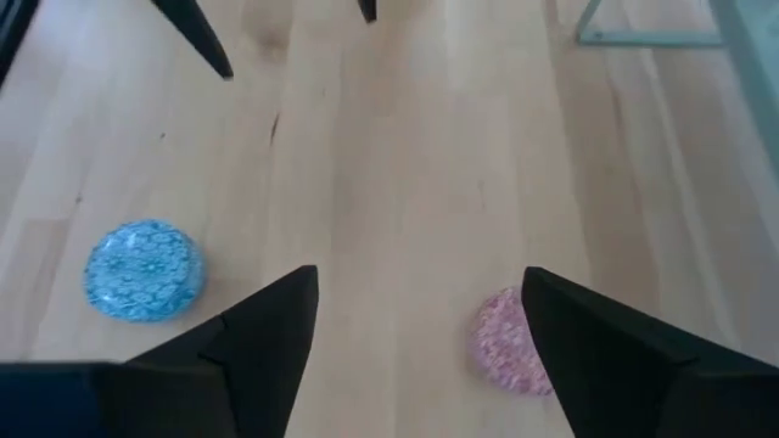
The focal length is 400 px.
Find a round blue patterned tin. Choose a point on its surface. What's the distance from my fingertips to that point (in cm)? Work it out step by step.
Where the fingertips would meet: pixel (426, 283), depth ≈ 10.9 cm
Round blue patterned tin: pixel (144, 273), depth ≈ 23.2 cm
Ahead = object depth − fingertip depth = 23.2 − 10.9 = 12.3 cm
Right of the fingertips ≈ -15.4 cm
Down from the fingertips ≈ 1.5 cm
Distance = √(ahead² + right² + down²) = √(12.3² + (-15.4)² + 1.5²) = 19.8 cm
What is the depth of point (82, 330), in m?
0.256
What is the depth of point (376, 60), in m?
0.343
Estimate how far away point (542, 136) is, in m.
0.320
